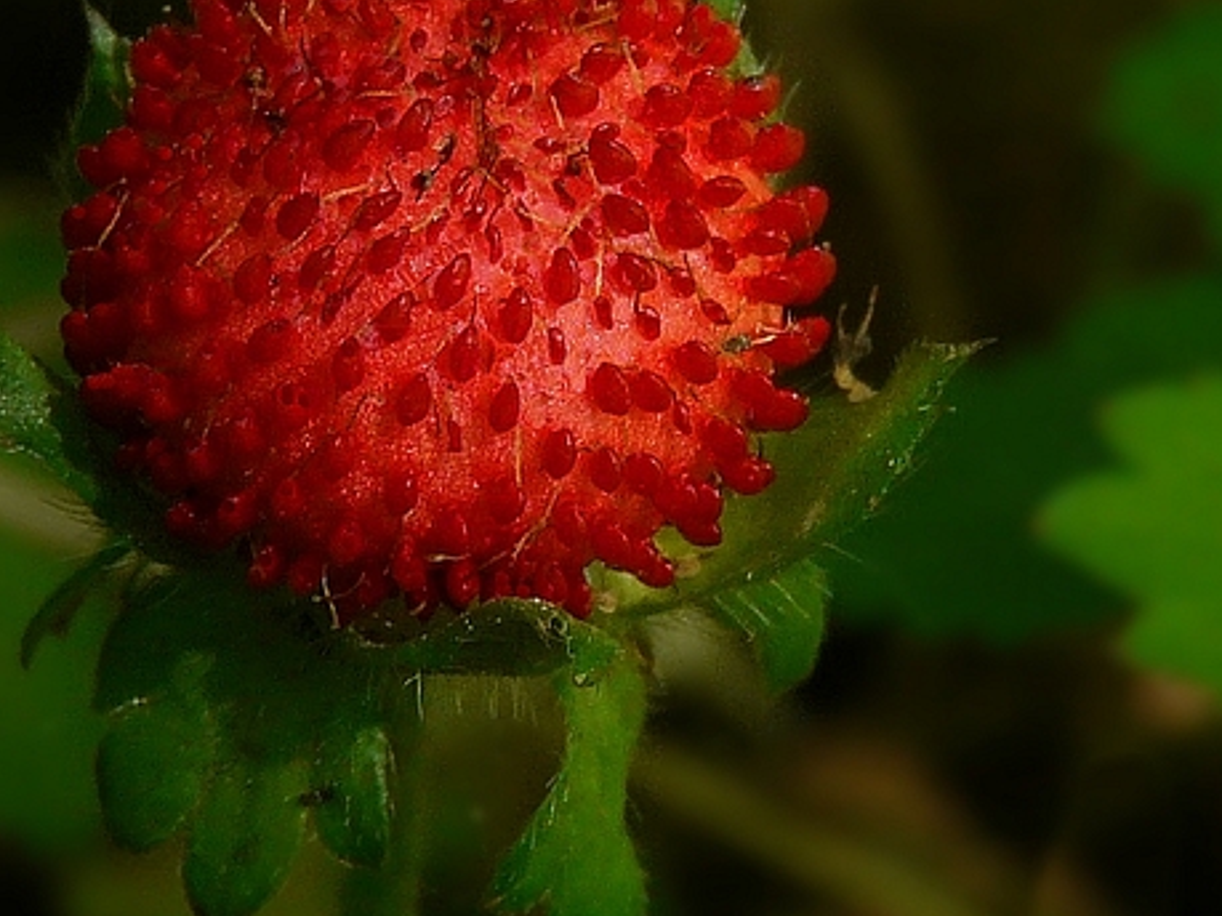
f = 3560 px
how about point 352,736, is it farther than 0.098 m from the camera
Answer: no
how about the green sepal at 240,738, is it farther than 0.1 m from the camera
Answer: no
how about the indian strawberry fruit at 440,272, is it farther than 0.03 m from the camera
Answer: yes
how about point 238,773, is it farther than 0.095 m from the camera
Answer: no
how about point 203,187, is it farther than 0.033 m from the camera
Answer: yes
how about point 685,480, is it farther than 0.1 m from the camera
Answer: no
